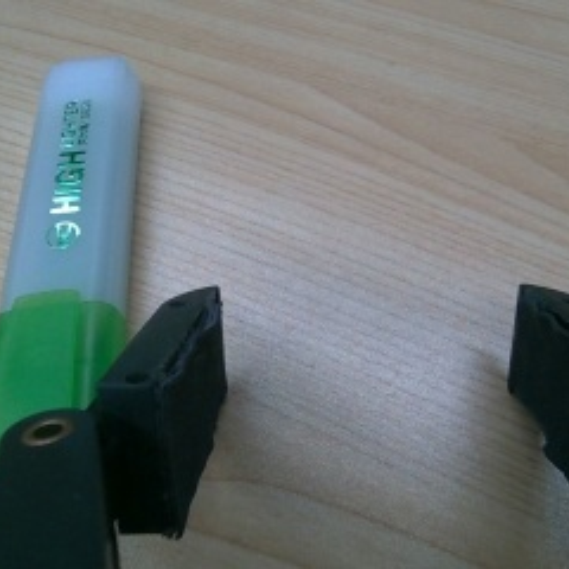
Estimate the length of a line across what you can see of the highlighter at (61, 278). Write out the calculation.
Real span ≈ 2.5 cm
Edge pixels: (8, 268), (126, 292)
Apparent span = √((126 − 8)² + (292 − 268)²) = 120 px
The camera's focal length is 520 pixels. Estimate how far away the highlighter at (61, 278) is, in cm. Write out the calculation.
Depth = focal length × real span / apparent span = 520 × 2.5 / 120 = 10.8 cm
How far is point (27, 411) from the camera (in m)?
0.089
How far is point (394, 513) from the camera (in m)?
0.095
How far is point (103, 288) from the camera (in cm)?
10.6
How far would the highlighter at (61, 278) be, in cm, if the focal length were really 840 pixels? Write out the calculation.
Depth = focal length × real span / apparent span = 840 × 2.5 / 120 = 17.5 cm
